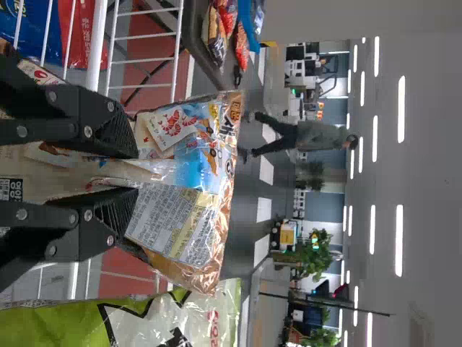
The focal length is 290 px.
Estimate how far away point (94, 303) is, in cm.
21.6
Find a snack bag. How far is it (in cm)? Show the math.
Position in the image: (242, 53)
Opposite edges: (242, 26), (242, 69)
Apparent size = 69 − 26 = 43 px
Real size ≈ 20.4 cm
Distance = focal length × real size / apparent size = 290 × 20.4 / 43 = 137.6 cm
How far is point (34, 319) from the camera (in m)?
0.196
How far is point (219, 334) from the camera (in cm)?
23.7
